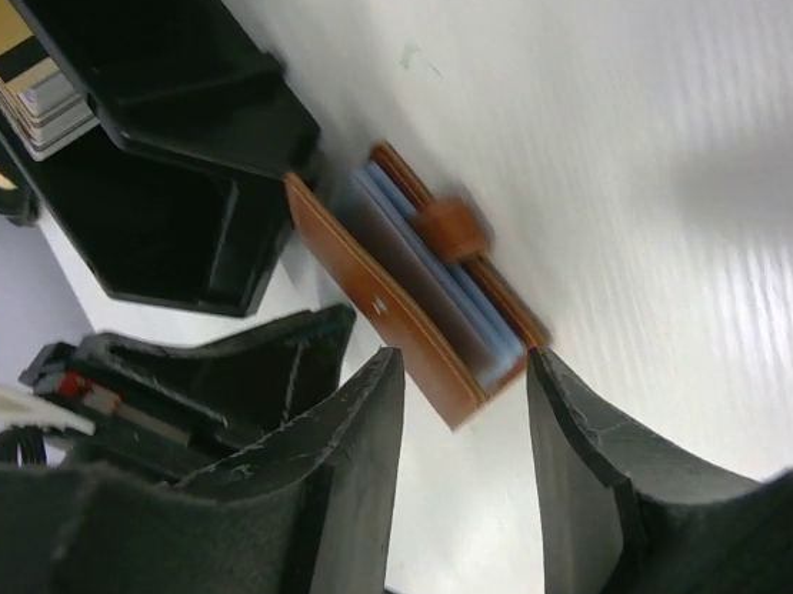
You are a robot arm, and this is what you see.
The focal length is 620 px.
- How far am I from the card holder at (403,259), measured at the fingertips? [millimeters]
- 84 mm.
